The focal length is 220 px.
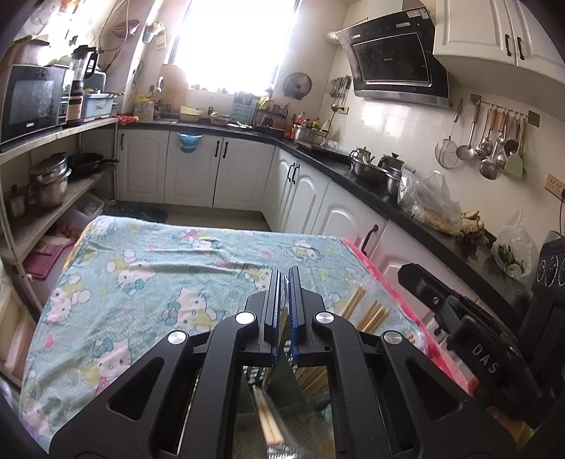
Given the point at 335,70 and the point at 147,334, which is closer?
the point at 147,334

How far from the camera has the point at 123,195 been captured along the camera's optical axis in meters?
1.406

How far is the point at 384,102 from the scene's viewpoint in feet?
4.225

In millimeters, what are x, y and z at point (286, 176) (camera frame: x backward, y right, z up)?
(-1446, 28, 333)

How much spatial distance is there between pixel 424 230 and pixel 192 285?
1.894 ft

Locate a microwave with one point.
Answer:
(31,99)

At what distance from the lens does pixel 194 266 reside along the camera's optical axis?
0.423 m

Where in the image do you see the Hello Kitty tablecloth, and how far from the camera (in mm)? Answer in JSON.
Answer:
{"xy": [159, 279], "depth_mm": 366}

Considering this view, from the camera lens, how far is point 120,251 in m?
0.386

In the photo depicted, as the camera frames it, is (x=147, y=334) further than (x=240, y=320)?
Yes

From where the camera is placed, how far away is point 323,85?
195.8 cm

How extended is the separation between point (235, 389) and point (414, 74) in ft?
4.778

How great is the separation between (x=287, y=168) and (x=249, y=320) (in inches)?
55.63

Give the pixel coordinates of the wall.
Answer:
[480,167]

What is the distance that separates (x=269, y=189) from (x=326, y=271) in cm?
126.6

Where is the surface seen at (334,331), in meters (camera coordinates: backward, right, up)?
(-0.070, 0.019, -0.038)

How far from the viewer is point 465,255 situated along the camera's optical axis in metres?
0.423

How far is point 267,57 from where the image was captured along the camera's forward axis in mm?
1748

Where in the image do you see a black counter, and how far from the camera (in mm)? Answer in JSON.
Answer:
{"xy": [406, 208], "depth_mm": 581}

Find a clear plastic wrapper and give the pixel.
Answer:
[282,318]

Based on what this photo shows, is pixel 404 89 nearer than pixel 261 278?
No

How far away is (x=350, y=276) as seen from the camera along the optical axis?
21.33 inches
